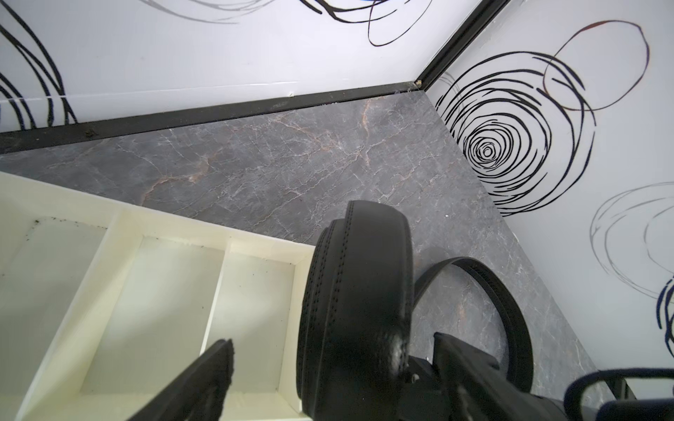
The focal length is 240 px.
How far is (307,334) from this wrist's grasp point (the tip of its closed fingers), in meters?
0.015

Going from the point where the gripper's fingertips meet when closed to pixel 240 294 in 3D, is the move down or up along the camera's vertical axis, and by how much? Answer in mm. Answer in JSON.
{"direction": "down", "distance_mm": 24}

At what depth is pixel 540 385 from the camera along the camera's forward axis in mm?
376

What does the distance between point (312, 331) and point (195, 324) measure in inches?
6.26

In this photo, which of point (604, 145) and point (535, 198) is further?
point (535, 198)

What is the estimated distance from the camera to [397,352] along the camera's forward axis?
0.094 m

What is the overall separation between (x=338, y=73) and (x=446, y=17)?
0.731 feet

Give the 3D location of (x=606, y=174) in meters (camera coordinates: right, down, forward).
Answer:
(0.467, -0.062, 0.404)

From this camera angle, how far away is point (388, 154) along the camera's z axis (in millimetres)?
407

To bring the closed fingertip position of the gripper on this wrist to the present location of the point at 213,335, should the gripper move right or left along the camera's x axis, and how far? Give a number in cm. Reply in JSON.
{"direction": "left", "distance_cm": 10.7}

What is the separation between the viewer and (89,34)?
199 millimetres

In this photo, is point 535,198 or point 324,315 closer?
point 324,315

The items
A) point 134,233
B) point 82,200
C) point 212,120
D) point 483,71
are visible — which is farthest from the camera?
point 483,71

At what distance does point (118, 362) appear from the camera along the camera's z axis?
17.9 cm

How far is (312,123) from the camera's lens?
355 millimetres

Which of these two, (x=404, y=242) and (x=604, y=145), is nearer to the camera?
(x=404, y=242)

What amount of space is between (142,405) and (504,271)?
528mm

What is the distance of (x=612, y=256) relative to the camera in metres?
0.432

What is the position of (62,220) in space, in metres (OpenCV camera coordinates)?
(-0.224, 0.006, 0.193)

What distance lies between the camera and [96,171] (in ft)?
0.713

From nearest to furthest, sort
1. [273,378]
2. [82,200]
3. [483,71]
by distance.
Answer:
[82,200] → [273,378] → [483,71]

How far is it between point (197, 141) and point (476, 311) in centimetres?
45.1

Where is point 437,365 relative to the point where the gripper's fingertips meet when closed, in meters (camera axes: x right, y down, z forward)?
(0.042, 0.008, 0.000)

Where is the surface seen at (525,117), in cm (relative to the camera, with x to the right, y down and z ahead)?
(37.2, -17.3, 45.8)

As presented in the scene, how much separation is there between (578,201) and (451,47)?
1.223ft

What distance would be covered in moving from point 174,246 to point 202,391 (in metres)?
0.181

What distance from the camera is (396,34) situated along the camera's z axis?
0.391m
